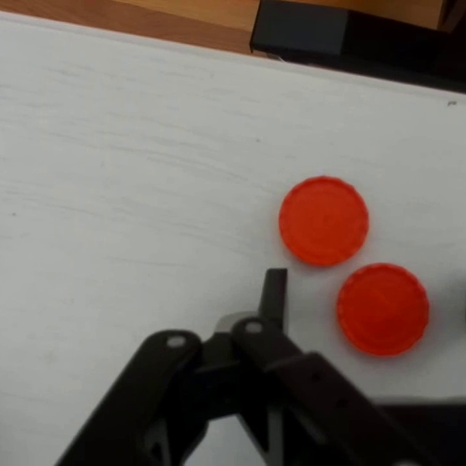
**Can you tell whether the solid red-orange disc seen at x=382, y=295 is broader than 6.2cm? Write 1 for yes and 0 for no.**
0

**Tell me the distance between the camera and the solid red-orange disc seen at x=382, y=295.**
I'd estimate 16.3cm.

